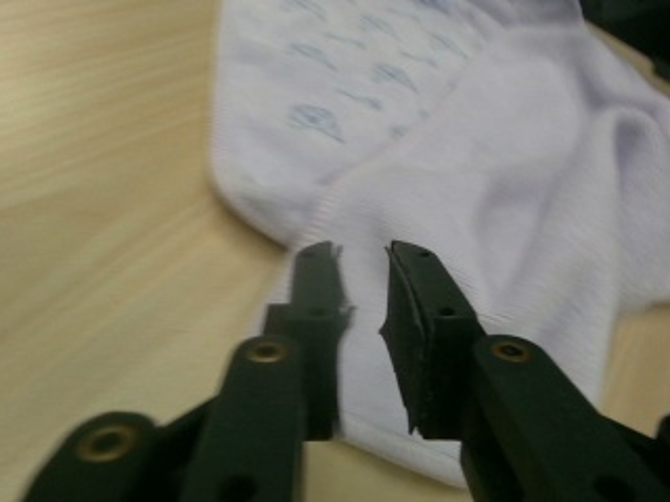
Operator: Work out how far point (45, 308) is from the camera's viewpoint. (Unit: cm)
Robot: Approx. 13.9 cm.
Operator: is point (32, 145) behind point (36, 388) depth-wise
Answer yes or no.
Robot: Yes.
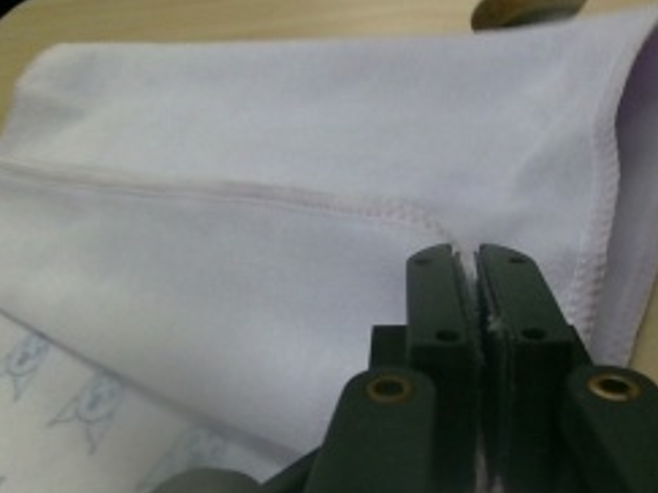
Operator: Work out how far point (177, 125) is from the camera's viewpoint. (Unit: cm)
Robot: Approx. 28.9 cm.
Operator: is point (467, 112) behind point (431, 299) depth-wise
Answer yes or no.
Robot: Yes.
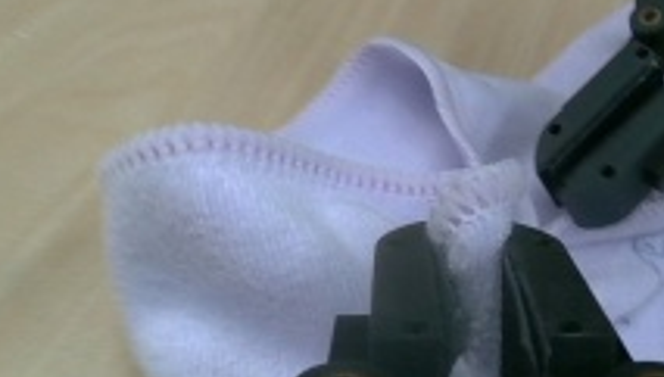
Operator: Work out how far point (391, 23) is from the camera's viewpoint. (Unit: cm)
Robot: Approx. 26.3 cm.
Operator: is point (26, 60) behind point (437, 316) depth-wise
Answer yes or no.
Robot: Yes.
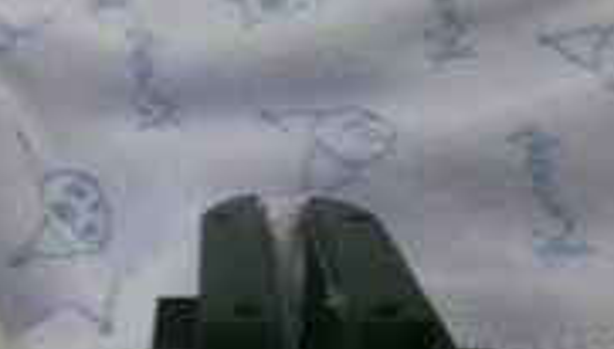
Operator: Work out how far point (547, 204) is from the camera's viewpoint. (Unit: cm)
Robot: Approx. 15.6 cm.
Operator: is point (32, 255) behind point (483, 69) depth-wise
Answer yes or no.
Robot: No.
